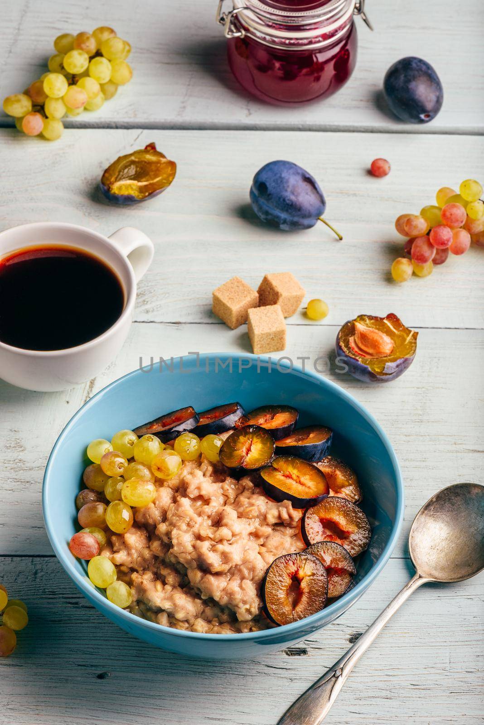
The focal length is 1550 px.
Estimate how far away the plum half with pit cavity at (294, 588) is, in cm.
68.6
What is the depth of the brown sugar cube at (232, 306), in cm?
80.8
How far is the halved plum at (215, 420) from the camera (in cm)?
74.0
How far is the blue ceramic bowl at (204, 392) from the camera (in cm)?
72.5
